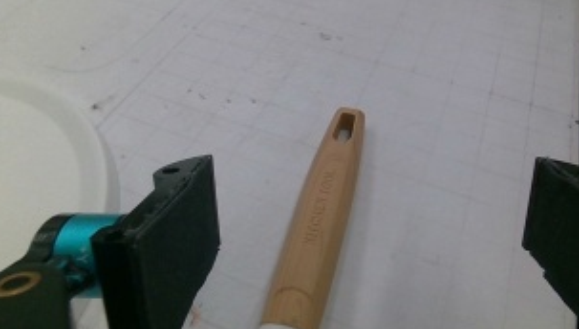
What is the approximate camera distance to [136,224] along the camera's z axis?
0.068 metres

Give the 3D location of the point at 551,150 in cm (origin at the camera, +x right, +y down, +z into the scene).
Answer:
(14.0, -0.8, 20.8)

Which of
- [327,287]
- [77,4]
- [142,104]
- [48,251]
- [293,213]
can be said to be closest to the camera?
[48,251]

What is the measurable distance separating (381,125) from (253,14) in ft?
0.443

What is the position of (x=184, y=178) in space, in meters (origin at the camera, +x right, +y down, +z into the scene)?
(-0.021, 0.003, 0.085)

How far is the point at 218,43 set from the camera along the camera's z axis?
0.275 m

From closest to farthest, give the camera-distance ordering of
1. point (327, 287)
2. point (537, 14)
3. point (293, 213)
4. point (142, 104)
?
point (327, 287), point (293, 213), point (142, 104), point (537, 14)

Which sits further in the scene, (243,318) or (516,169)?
(516,169)

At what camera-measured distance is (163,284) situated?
7.2cm

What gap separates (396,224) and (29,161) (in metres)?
0.174

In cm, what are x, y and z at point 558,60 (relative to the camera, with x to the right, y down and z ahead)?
(17.5, -6.8, 25.1)

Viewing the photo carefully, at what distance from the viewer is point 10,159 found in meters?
0.206

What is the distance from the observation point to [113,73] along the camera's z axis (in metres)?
0.259

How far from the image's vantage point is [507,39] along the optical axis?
0.266 metres

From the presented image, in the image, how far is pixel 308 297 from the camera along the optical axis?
149 millimetres

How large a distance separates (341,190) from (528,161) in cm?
10.6

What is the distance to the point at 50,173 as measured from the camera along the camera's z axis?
0.657ft

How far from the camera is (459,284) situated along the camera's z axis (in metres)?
0.167

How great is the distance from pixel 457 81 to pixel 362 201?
108mm

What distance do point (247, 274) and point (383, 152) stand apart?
0.302 ft

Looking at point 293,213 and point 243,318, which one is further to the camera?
point 293,213

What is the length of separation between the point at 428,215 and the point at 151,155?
0.141 meters
